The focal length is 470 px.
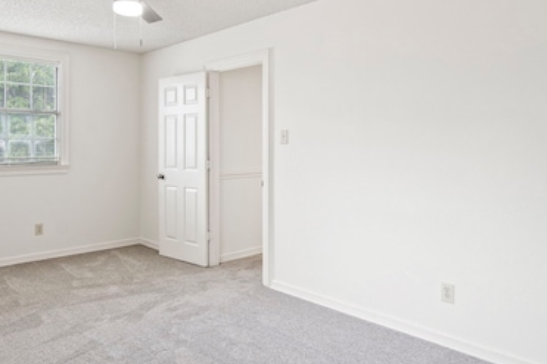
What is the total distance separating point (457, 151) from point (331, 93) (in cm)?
108

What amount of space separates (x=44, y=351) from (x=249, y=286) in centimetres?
183

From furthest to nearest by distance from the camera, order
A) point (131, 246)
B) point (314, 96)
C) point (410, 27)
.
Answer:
point (131, 246) → point (314, 96) → point (410, 27)

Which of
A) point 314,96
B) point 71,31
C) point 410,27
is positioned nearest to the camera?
point 410,27

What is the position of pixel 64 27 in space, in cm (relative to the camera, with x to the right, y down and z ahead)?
(-207, -153, 437)

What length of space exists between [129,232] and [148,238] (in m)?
0.26

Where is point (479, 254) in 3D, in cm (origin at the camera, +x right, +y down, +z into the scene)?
(123, 43, 299)

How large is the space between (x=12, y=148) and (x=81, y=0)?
205 cm

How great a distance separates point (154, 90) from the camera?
18.3 feet

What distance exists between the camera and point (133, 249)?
220 inches

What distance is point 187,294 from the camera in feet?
13.1

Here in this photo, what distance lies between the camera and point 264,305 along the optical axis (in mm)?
3775

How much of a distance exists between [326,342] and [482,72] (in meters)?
1.94

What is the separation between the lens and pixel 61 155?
16.8ft

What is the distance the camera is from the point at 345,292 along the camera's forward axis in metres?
3.70

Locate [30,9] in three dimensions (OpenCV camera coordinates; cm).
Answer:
(-209, -148, 377)

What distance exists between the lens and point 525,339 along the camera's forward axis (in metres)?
2.83

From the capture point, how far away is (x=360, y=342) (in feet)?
10.4

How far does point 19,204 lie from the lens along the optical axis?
15.9 ft

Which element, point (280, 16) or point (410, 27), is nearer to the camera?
point (410, 27)

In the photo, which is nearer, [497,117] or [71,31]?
[497,117]

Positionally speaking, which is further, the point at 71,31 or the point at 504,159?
the point at 71,31

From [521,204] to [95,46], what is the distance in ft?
15.1
